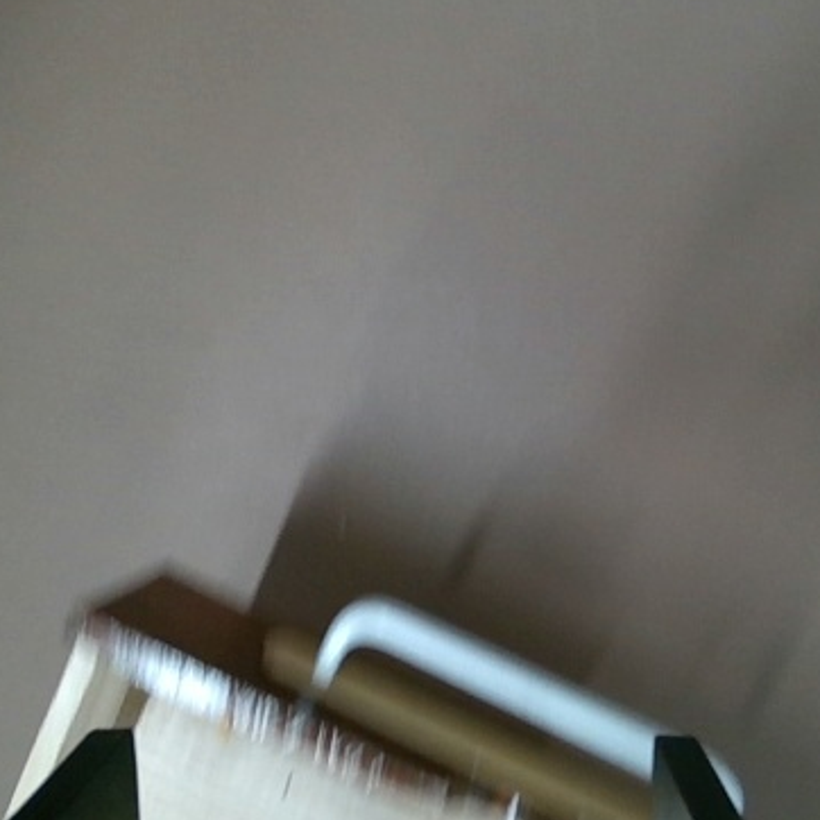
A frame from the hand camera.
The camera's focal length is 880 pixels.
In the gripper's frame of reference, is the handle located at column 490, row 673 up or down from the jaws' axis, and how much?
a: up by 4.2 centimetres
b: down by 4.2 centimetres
b: down by 4.2 centimetres
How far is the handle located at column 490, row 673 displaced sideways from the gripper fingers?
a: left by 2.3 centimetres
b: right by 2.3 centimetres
b: right by 2.3 centimetres
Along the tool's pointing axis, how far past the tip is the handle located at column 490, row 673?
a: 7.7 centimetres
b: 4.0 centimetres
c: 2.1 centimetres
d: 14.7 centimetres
d: 14.7 centimetres
